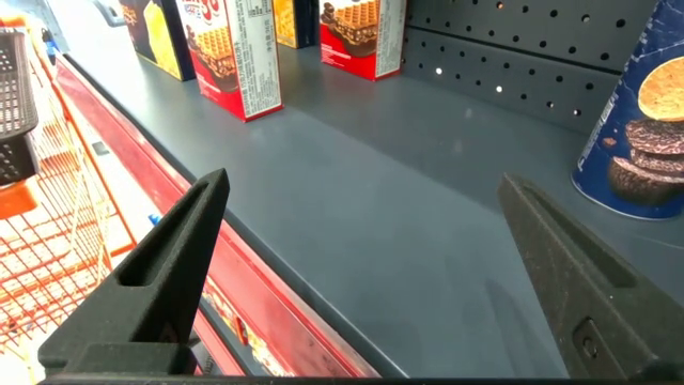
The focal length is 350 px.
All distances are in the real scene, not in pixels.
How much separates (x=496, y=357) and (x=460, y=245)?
61 millimetres

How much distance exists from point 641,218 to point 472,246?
0.111m

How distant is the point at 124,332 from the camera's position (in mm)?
65

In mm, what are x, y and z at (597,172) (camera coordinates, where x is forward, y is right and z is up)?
(220, 163, 12)

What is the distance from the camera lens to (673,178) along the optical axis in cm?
19.0

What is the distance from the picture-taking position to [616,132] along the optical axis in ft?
0.667

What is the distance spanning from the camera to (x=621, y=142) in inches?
7.95

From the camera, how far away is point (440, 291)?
0.574 feet

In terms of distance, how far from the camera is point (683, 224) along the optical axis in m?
0.204

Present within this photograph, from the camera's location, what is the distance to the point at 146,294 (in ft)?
0.240

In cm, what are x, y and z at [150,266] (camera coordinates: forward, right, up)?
(8.4, -4.6, -1.8)

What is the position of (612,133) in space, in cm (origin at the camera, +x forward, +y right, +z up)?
(20.5, 16.1, 3.5)

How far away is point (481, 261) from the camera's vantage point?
0.610ft

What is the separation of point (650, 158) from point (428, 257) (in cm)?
13.7

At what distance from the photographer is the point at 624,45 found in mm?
265
